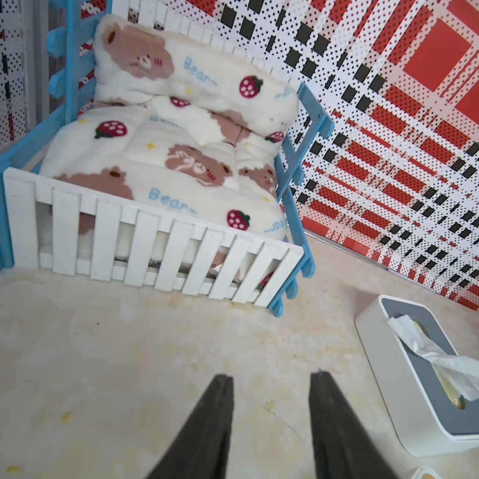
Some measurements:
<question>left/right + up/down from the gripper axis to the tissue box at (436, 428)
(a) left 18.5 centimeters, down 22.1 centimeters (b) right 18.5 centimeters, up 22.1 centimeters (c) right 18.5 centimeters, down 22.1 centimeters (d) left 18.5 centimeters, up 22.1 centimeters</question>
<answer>c</answer>
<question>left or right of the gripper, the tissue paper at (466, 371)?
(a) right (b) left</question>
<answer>a</answer>
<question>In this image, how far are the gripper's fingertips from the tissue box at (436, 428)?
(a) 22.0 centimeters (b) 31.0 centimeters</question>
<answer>b</answer>
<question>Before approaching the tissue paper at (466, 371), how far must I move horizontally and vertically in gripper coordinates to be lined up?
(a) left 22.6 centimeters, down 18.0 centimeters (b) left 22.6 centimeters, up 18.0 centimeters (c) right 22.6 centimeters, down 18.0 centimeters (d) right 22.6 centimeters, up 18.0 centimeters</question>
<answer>c</answer>
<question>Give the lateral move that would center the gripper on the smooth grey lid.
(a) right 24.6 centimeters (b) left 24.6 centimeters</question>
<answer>a</answer>
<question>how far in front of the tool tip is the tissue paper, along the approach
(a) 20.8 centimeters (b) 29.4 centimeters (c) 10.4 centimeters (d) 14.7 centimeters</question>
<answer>d</answer>
